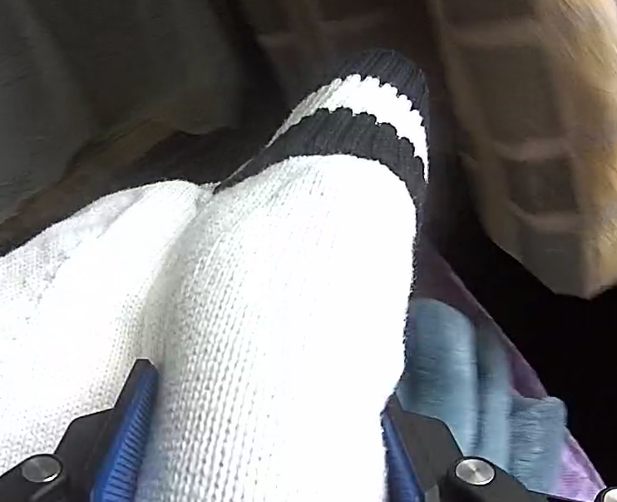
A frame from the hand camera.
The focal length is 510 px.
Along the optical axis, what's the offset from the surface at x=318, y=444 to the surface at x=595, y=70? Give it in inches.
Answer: 2.9 inches
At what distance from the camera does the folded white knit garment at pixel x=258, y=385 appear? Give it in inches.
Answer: 3.9 inches
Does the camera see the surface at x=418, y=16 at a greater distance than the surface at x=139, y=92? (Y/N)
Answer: N
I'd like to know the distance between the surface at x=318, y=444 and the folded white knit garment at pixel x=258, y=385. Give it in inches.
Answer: 0.7 inches
